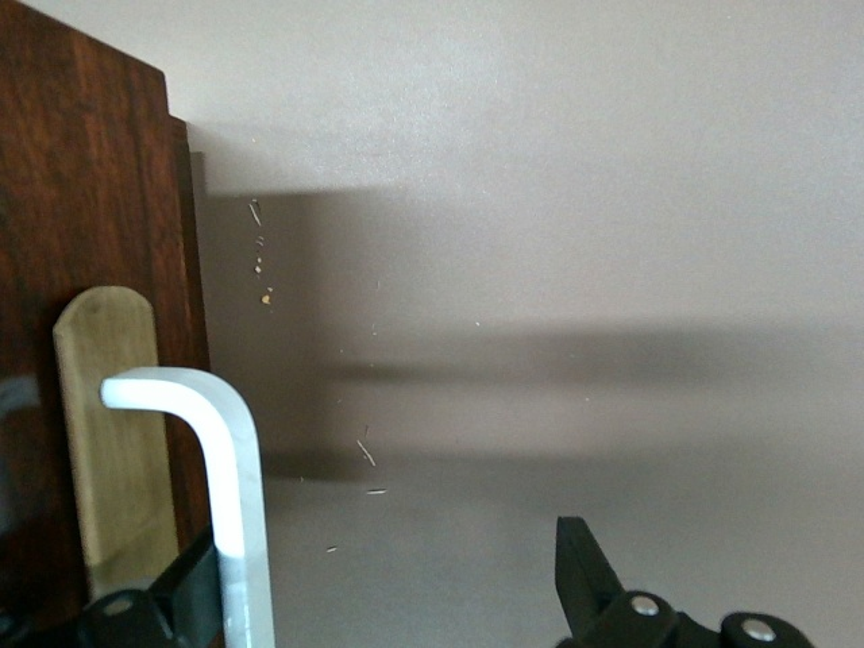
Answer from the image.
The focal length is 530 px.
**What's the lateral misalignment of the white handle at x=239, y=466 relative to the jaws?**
1.5in left.

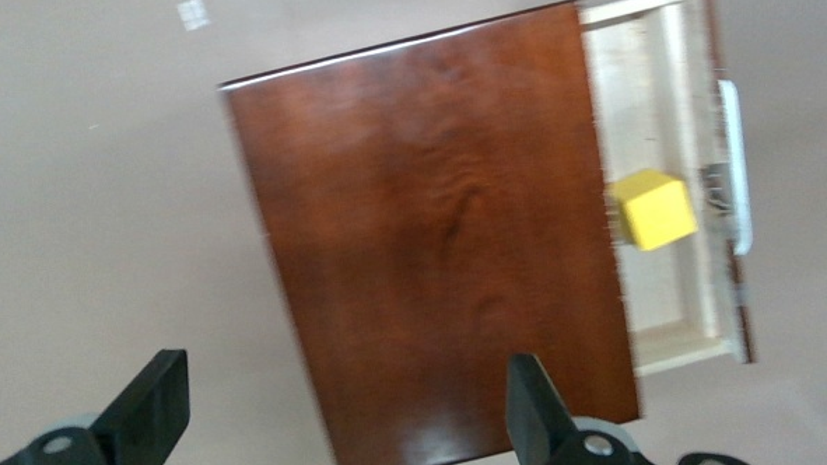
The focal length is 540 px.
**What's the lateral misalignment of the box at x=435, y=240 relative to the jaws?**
1.9in right.

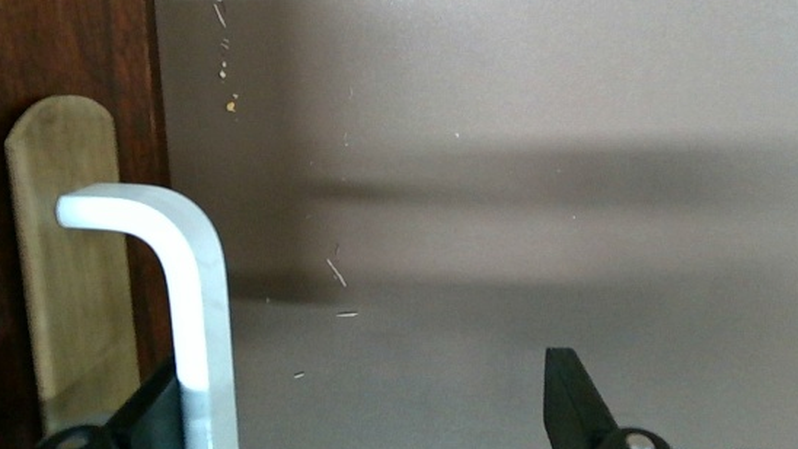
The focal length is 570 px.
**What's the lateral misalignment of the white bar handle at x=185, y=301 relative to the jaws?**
1.6in left.

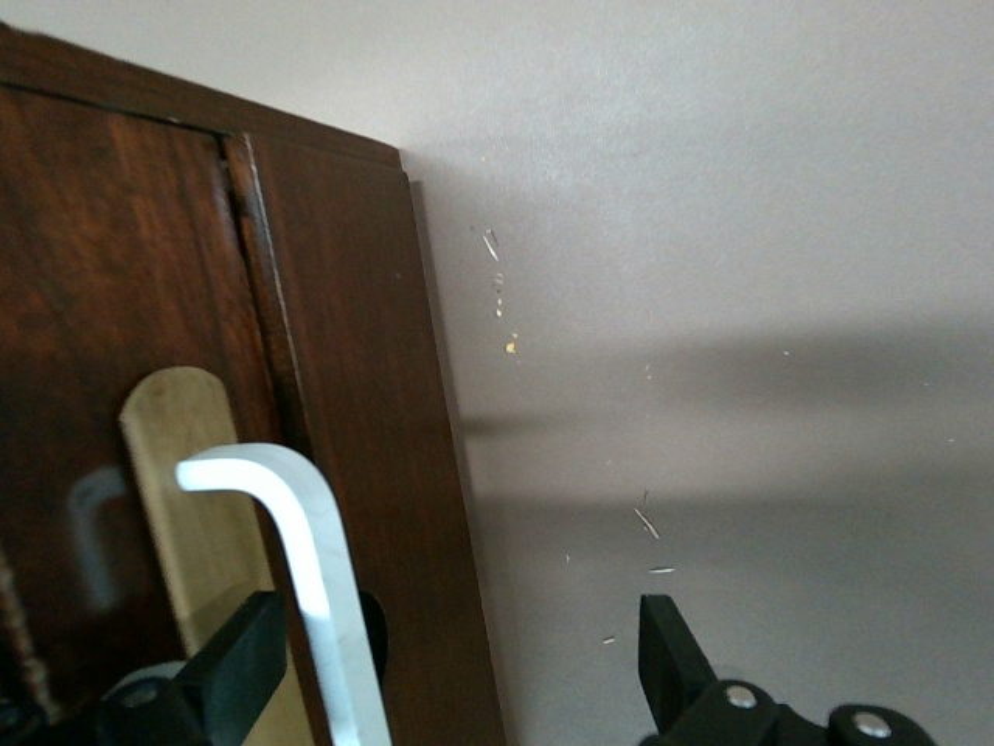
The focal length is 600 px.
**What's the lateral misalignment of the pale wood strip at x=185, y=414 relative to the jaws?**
2.6in left.

